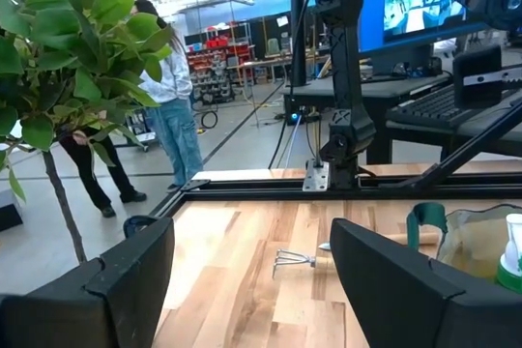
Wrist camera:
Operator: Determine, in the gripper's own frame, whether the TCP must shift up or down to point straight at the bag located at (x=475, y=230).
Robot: Down.
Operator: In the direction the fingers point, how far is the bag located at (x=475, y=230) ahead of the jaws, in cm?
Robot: 16.1 cm.
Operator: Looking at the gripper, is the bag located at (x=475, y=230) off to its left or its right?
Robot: Right.
